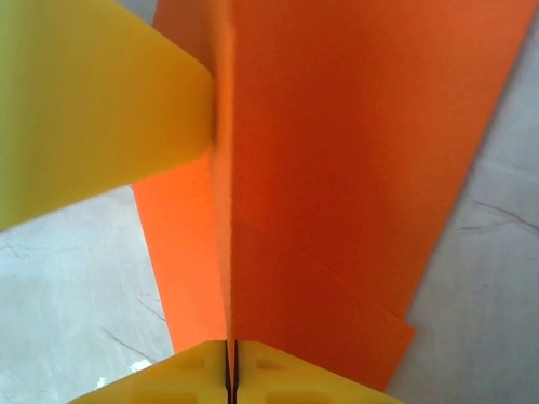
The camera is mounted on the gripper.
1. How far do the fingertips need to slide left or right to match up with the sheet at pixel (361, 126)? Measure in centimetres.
2.5 centimetres right
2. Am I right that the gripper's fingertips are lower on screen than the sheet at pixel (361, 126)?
yes
